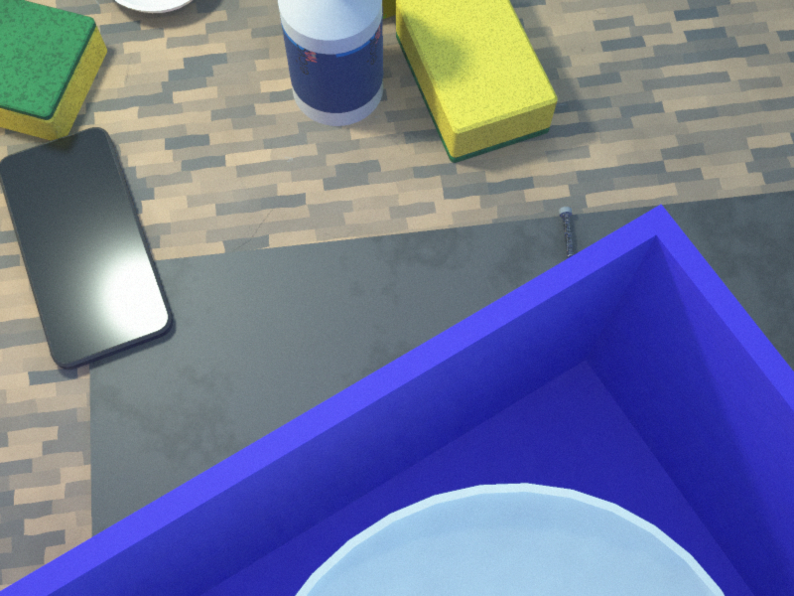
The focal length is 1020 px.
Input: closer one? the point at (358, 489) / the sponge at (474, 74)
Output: The point at (358, 489)
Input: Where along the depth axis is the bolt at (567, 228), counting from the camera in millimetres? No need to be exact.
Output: About 608 mm
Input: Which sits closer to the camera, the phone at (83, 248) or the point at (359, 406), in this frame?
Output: The point at (359, 406)
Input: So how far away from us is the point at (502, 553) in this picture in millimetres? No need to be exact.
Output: About 420 mm
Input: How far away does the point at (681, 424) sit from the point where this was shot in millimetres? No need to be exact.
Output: About 504 mm
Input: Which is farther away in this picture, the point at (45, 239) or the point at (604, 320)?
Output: The point at (45, 239)
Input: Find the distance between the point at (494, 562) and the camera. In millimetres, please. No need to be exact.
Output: About 422 mm
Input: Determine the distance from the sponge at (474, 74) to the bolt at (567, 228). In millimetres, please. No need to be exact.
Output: About 108 mm
